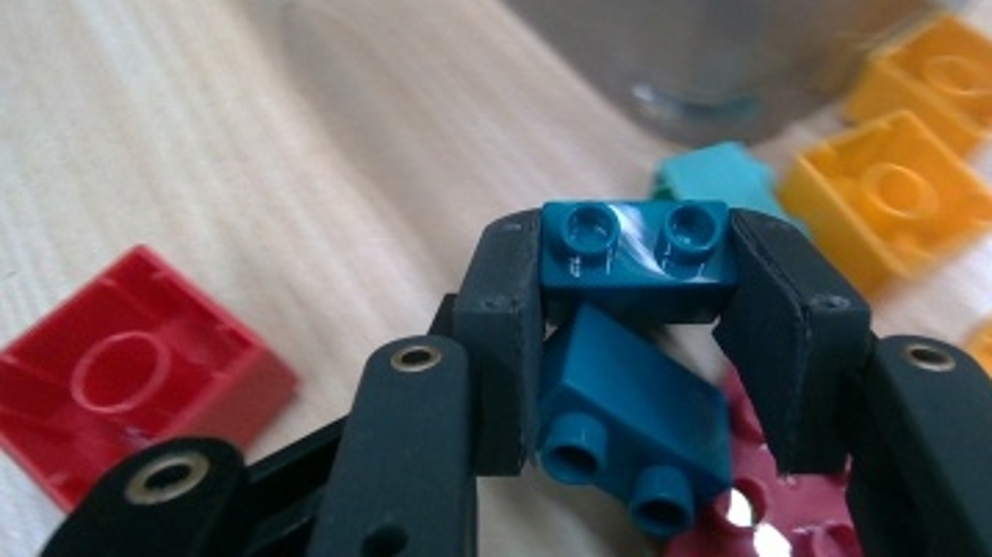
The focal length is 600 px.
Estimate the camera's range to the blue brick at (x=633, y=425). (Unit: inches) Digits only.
3.0
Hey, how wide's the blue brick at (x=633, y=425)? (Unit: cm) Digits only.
2.8
